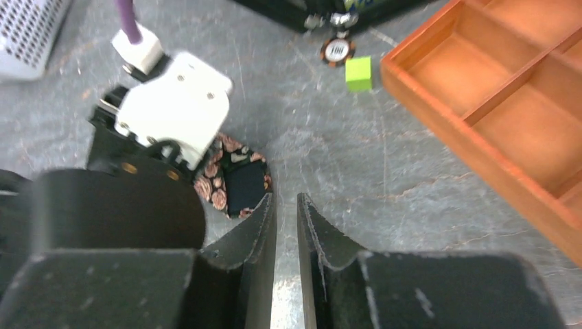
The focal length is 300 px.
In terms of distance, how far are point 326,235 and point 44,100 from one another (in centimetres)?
61.9

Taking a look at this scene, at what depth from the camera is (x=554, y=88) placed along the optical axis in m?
0.244

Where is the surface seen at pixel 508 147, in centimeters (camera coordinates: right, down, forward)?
(19.1, -1.6, 25.7)

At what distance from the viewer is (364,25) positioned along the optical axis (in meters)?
0.326

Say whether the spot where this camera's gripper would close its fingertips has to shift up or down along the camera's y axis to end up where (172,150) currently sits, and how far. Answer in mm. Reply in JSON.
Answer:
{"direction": "up", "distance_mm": 27}

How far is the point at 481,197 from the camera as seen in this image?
0.256 metres

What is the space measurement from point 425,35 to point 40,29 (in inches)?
24.32

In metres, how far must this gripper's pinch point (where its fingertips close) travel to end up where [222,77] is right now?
0.094

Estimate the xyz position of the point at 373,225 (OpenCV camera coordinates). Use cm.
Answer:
(7.9, 5.7, 27.9)

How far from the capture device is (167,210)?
13.2 centimetres

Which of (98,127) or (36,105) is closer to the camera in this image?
(98,127)

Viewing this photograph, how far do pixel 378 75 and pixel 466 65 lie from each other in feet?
0.272

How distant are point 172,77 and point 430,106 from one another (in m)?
0.201

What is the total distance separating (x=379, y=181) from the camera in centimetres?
28.8

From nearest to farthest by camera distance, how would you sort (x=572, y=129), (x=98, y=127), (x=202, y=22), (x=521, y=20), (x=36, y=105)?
1. (x=98, y=127)
2. (x=572, y=129)
3. (x=521, y=20)
4. (x=202, y=22)
5. (x=36, y=105)

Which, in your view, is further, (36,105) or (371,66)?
(36,105)

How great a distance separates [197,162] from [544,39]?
1.073 feet

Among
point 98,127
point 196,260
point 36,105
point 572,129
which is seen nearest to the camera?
point 196,260

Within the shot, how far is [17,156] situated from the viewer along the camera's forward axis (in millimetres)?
492

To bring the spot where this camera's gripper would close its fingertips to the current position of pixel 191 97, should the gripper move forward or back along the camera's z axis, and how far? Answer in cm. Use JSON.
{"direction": "forward", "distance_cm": 3.2}

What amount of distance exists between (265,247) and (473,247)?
0.234 m

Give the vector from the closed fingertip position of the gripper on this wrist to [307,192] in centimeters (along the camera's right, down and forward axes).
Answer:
(2.1, 1.2, 15.9)

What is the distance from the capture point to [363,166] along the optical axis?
0.297m

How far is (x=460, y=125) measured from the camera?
23.1cm

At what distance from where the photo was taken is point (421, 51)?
28.7 cm

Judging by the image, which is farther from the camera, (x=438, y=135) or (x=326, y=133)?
(x=326, y=133)

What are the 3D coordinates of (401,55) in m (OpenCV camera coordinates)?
(0.102, -0.101, 0.270)
